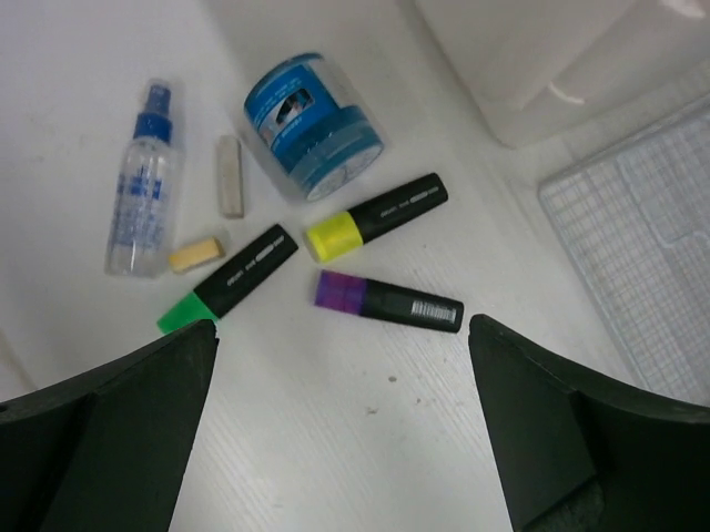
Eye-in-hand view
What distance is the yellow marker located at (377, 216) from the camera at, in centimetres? It's roughly 30.5 centimetres from the lens.
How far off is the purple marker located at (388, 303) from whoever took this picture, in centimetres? Close to 30.0 centimetres.
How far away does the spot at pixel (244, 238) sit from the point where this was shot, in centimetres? Close to 30.6 centimetres.
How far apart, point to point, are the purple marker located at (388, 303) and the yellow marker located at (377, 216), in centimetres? Straight line: 6.0 centimetres.
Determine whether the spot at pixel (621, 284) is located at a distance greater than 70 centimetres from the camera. no
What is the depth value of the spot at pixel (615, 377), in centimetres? The spot at pixel (615, 377) sits about 33.3 centimetres away.
